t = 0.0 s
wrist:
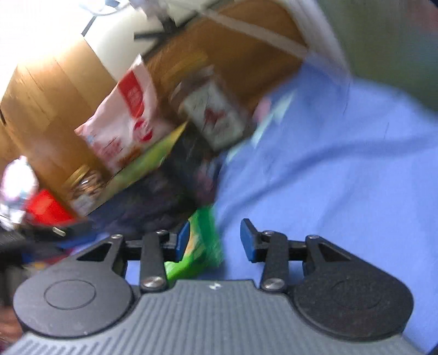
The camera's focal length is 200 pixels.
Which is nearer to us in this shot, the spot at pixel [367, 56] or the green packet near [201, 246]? green packet near [201, 246]
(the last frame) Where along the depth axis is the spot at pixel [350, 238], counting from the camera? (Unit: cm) 11.3
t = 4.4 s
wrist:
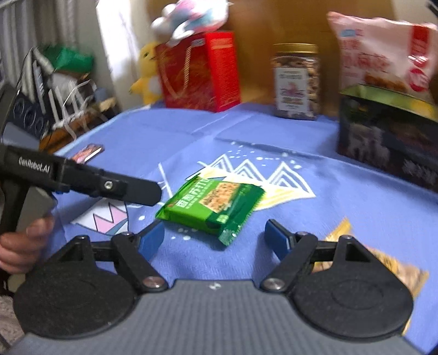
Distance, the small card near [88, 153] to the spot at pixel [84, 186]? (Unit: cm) 33.6
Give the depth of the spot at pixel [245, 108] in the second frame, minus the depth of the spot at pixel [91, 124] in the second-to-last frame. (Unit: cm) 8.1
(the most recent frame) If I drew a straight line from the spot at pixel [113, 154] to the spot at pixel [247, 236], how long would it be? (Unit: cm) 30.1
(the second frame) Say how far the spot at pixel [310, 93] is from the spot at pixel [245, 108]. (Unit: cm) 15.9
